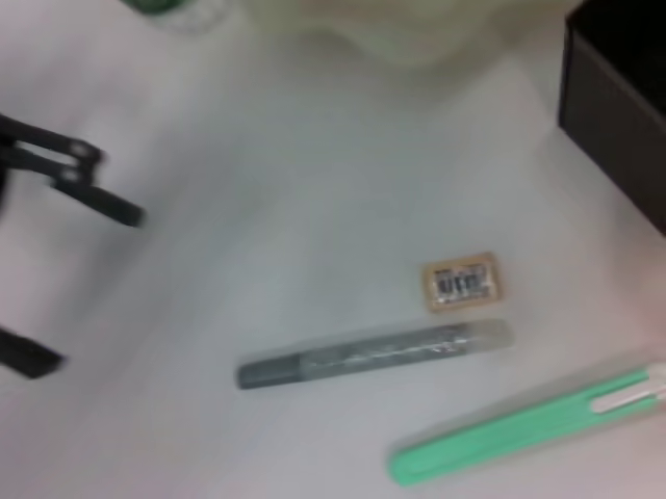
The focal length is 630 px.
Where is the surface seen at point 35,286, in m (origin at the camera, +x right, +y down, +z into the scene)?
(-0.174, 0.020, 0.364)

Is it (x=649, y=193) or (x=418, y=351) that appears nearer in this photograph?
(x=649, y=193)

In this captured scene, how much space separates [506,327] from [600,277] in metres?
0.05

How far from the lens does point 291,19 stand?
288 millimetres

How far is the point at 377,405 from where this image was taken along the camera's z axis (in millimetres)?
296

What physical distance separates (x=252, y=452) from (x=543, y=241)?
0.17 meters

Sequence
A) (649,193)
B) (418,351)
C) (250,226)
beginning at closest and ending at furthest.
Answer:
(649,193) → (418,351) → (250,226)

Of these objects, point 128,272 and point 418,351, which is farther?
point 128,272

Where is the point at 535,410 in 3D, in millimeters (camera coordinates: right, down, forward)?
(83, 68, 270)

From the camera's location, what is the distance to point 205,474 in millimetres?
317

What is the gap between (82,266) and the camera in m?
0.36

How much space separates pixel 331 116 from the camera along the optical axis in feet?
1.06

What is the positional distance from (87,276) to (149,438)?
9.7 centimetres

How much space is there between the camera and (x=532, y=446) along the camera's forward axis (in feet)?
0.90

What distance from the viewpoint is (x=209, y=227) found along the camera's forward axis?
0.34m

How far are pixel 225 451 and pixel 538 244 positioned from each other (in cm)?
18.1

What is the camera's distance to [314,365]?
301mm

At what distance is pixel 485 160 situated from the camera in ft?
0.97

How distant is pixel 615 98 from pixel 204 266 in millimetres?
214

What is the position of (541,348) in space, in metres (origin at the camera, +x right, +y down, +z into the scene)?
(0.088, 0.043, 0.278)

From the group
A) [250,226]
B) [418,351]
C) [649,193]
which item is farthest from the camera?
[250,226]

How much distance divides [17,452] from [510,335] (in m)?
0.27
